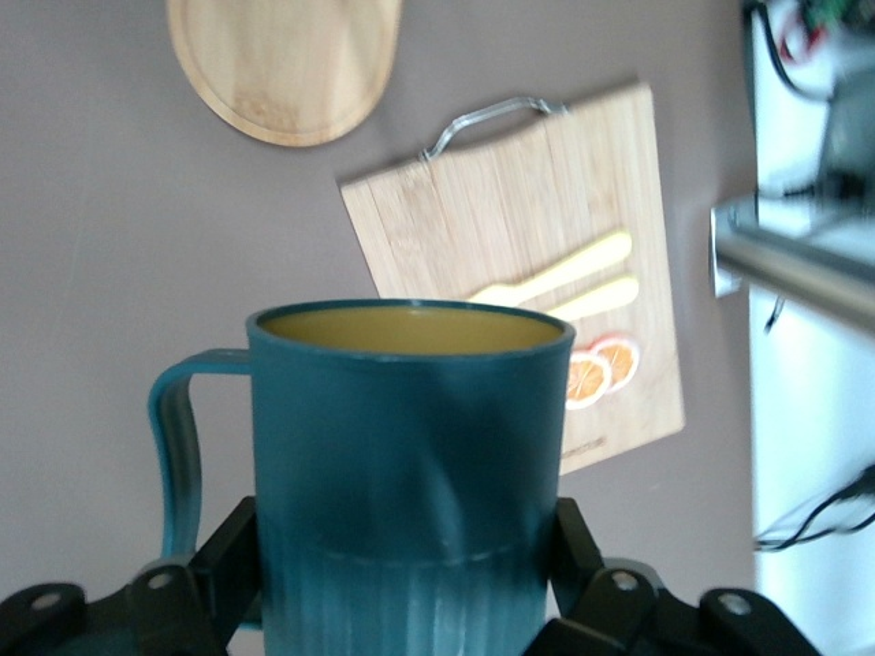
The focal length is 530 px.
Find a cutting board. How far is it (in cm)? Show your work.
Location: (293, 71)
Endpoints: (185, 73), (388, 73)
Span in the image = 388 - 185 = 203 px
Real span ≈ 12.9 cm
Depth = focal length × real span / span in the image = 530 × 12.9 / 203 = 33.7 cm
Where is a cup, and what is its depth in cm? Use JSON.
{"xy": [408, 417], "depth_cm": 9.9}
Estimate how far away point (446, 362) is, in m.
0.098
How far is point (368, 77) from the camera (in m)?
0.353
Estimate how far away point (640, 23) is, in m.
0.381
